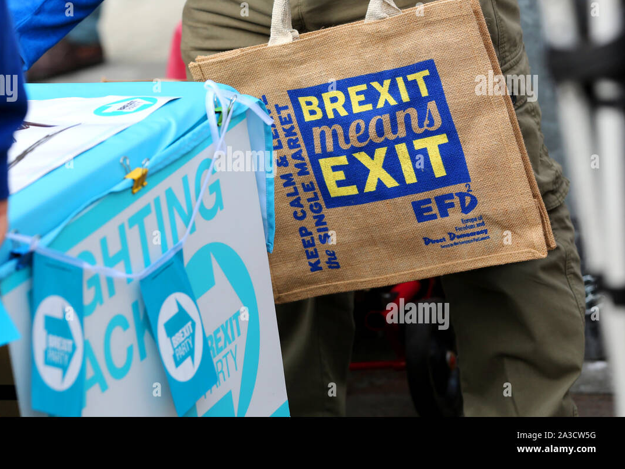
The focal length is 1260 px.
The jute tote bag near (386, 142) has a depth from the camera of 1.8 metres.
